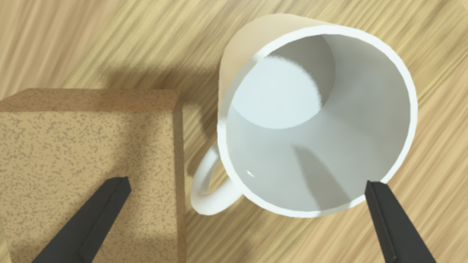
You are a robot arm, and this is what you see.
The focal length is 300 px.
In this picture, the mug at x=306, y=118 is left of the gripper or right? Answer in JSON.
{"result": "right"}

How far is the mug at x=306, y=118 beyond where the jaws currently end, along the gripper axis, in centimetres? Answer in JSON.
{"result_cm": 9.8}

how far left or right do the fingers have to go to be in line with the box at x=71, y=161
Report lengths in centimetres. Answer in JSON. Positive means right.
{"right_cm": -9.6}

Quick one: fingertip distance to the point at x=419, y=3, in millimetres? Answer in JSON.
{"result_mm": 174}

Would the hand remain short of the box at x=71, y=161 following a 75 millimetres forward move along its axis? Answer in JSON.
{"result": false}

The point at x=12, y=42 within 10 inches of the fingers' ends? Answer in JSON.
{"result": true}

